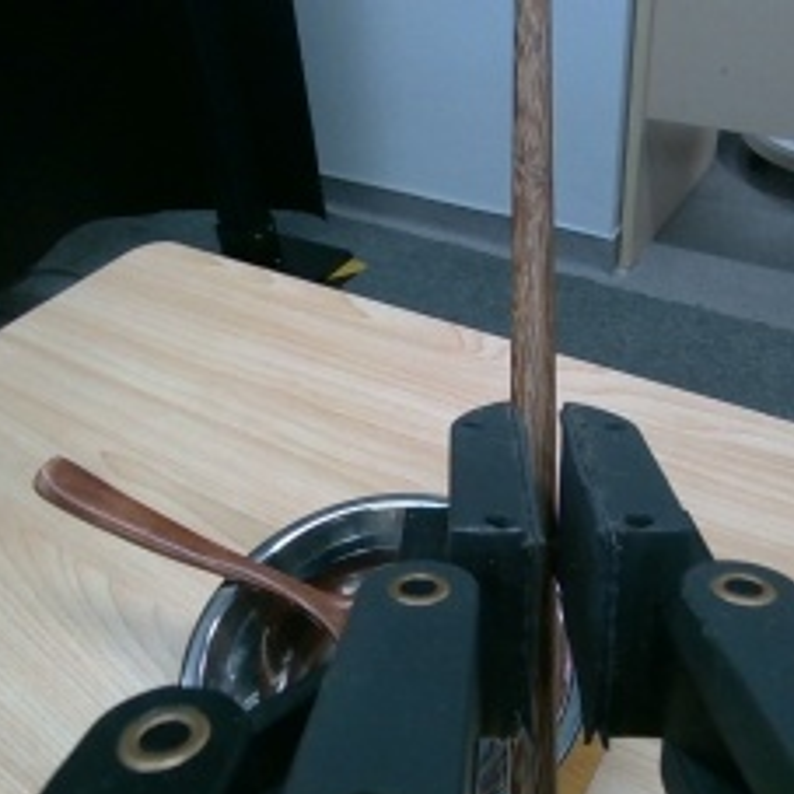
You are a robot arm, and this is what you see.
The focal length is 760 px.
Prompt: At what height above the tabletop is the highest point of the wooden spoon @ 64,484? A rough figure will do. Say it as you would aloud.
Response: Nine centimetres.

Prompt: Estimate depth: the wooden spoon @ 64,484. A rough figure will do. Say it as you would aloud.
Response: Twenty-six centimetres.

